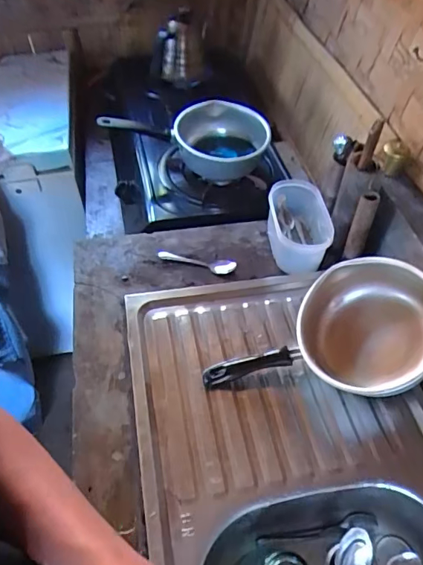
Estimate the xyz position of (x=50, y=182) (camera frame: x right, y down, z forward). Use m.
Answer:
(-0.394, -0.246, 1.100)

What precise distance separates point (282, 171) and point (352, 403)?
540 mm

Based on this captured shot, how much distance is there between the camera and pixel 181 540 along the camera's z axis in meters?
0.522

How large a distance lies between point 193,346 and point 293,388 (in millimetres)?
164

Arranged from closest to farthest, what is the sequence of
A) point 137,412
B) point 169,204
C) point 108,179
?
point 137,412, point 169,204, point 108,179

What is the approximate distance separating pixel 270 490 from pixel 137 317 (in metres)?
0.319

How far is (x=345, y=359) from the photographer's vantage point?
2.303 feet

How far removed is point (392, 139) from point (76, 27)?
1.126 meters

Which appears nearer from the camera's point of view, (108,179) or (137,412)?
(137,412)

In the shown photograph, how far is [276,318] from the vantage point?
28.89 inches

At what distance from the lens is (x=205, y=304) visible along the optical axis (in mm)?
737

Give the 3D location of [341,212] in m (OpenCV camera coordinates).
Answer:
(0.228, -0.122, 0.784)

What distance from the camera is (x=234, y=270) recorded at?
2.542ft

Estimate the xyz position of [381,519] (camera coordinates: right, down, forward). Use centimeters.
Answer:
(23.0, 31.9, 60.9)

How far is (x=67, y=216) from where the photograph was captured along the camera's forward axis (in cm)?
117.2

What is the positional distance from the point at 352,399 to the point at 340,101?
0.652 meters

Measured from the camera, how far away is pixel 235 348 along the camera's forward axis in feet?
2.308

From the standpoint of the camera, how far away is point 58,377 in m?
1.471

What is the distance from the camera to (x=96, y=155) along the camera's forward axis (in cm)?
119.9

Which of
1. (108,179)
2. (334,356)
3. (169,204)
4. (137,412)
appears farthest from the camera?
(108,179)

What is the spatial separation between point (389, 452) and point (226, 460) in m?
0.224

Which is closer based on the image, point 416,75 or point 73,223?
point 416,75

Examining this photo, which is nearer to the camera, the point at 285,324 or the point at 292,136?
the point at 285,324
